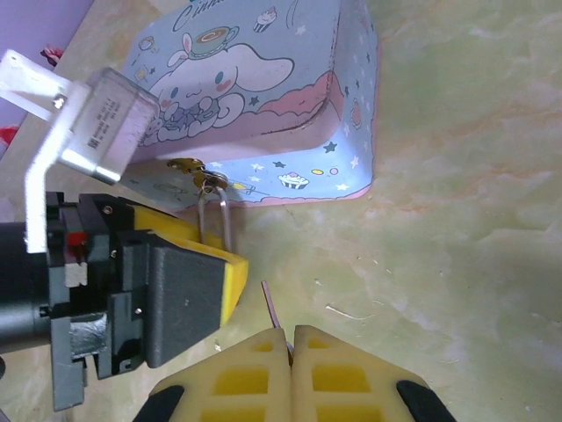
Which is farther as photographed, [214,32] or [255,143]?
[214,32]

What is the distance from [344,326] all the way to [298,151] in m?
0.091

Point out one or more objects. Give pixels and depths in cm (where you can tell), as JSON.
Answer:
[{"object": "shackle", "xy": [216, 211]}, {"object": "tin", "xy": [263, 105], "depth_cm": 15.7}, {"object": "key", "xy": [271, 308]}]

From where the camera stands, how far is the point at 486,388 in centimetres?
13.7

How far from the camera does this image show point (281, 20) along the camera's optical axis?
175 millimetres

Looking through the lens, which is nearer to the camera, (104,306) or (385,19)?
(104,306)

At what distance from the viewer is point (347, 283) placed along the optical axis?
183mm

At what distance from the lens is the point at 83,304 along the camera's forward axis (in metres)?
0.129

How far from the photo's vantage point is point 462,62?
200 millimetres

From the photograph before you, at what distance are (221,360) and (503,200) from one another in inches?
5.95

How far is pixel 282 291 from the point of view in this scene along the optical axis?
20.0 cm

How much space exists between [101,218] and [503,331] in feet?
0.587

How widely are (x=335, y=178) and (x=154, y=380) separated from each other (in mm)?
174

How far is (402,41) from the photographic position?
0.229 meters

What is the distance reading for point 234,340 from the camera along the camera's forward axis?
203 millimetres

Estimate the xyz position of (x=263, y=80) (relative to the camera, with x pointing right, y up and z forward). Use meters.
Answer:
(-0.009, 0.063, 0.165)

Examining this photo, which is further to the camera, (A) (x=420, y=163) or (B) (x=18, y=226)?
(A) (x=420, y=163)

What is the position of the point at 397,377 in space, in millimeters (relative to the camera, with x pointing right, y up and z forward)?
(22, -32, 65)
